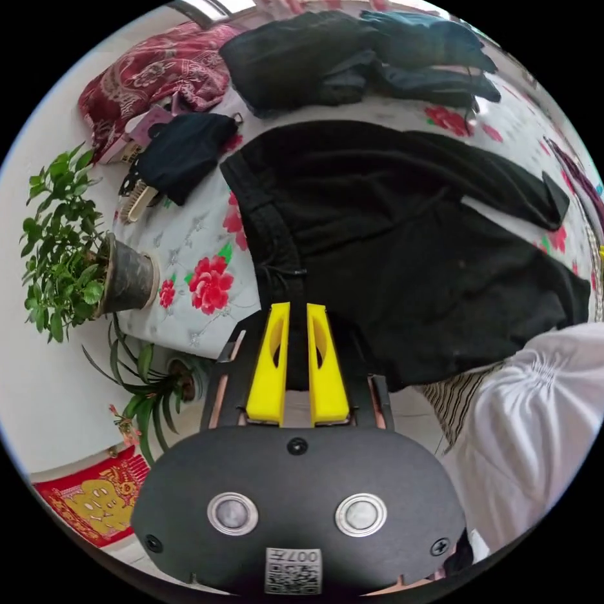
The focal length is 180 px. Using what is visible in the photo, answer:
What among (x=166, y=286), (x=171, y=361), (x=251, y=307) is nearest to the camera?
(x=251, y=307)

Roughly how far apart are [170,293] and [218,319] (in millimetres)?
194

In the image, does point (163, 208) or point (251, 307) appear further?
point (163, 208)

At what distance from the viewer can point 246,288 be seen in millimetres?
338

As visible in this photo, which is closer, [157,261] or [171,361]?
[157,261]

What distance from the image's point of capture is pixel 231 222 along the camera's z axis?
35.4 centimetres

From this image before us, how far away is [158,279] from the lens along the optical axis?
0.422m

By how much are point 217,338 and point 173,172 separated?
0.446 meters

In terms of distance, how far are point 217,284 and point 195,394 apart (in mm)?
729

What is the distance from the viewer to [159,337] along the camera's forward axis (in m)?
0.418

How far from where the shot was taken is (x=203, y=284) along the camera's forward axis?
1.220ft

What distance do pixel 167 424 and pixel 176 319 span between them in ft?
2.537

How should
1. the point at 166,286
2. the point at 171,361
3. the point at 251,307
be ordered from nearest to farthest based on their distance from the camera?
the point at 251,307 → the point at 166,286 → the point at 171,361

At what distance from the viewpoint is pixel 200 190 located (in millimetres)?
388

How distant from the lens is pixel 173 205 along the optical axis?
42.1 centimetres

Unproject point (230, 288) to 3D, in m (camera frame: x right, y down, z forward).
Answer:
(-0.143, -0.028, 0.348)

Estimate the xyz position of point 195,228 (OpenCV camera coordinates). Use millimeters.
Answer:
(-264, -183, 386)

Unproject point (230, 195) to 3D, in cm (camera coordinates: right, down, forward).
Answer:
(-16.3, -24.2, 35.5)

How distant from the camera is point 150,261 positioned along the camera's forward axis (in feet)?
1.334

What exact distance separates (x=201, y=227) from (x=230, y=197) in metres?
0.102

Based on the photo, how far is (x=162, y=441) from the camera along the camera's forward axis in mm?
514

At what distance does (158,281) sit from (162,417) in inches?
29.73

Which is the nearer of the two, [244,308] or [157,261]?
[244,308]
